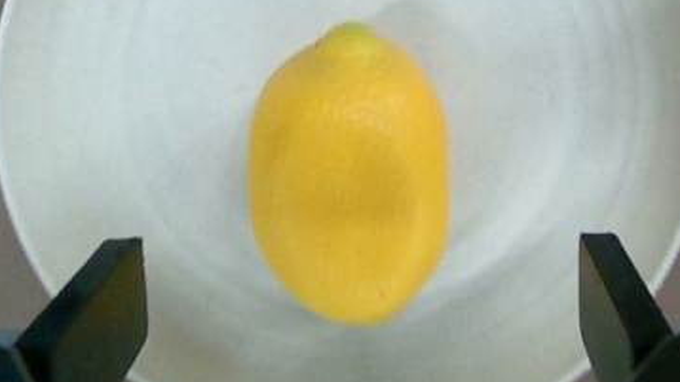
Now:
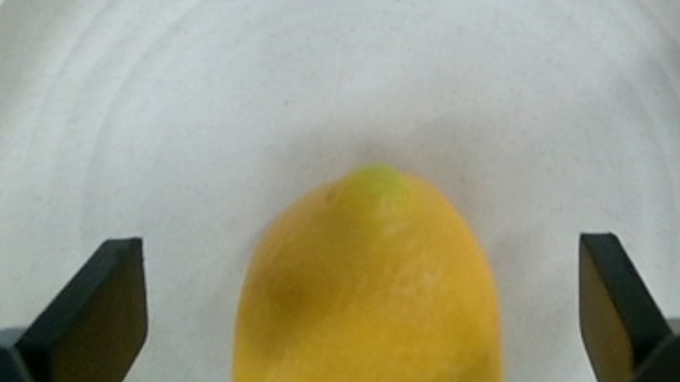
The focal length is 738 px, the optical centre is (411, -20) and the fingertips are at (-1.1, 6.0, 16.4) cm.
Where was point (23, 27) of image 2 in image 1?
out of view
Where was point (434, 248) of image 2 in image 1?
[394, 79]
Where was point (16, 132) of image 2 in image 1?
[68, 16]
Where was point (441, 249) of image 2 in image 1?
[401, 82]
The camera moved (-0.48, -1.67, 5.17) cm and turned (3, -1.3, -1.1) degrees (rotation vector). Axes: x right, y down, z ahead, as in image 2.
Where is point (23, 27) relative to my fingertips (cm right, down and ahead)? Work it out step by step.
Same point in image 1: out of view, so can't triangulate
Depth by eye ≈ 16.8 cm
Right of the camera = (x - centre x) · depth / focal length = (23 - 411) · 16.8 / 738 = -8.8 cm
Down from the camera = (y - centre y) · depth / focal length = (27 - (-20)) · 16.8 / 738 = 1.1 cm
From the fingertips = (right, down, depth) - fingertips = (-8.8, 1.1, 16.8) - (-1.1, 6.0, 16.4) = (-7.7, -4.9, 0.4) cm
Would the fingertips close on that exact spot? no
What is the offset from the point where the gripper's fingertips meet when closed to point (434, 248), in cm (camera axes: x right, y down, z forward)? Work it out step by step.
Same point in image 1: (394, 79)
Lens distortion: small
Corrected for the turn = (394, 79) rotated by (-3, 1.3, 1.1) degrees = (408, 118)
Disparity in y = 118 - 248 = -130 px
Pixels from centre = 118 - (-20) = 138 px
Depth = (focal length · move down - pixels from centre · move ahead) / disparity = (738 · (-1.67) - 138 · 5.17) / (-130) = (-1232.46 - 713.46) / (-130) = -1945.92 / (-130) = 15.0 cm
Right of the camera = (x - centre x) · depth / focal length = (434 - 411) · 15.0 / 738 = 0.5 cm
Down from the camera = (y - centre y) · depth / focal length = (248 - (-20)) · 15.0 / 738 = 5.4 cm
From the fingertips = (right, down, depth) - fingertips = (0.5, 5.4, 15.0) - (-1.1, 6.0, 16.4) = (1.6, -0.6, -1.4) cm
Would the fingertips close on that exact spot? yes
